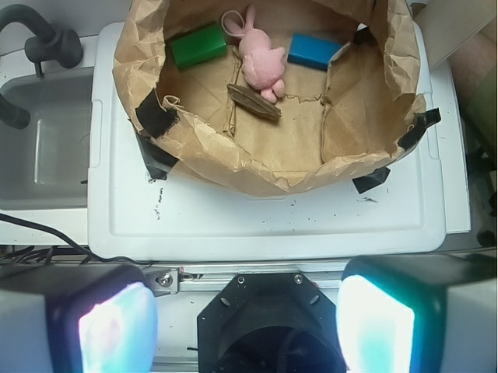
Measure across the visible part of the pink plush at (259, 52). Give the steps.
Real span ≈ 9.1 cm
Opposite edges: (245, 20), (279, 97)
Apparent span = √((279 − 245)² + (97 − 20)²) = 84 px
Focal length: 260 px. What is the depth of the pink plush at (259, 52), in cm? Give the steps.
Distance from the camera = focal length × real span ÷ apparent span = 260 × 9.1 ÷ 84 = 28.2 cm
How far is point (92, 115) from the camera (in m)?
0.302
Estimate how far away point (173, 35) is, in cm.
28.1
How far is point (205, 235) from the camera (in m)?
0.286
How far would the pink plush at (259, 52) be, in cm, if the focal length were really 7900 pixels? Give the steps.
Distance from the camera = focal length × real span ÷ apparent span = 7900 × 9.1 ÷ 84 = 855.8 cm
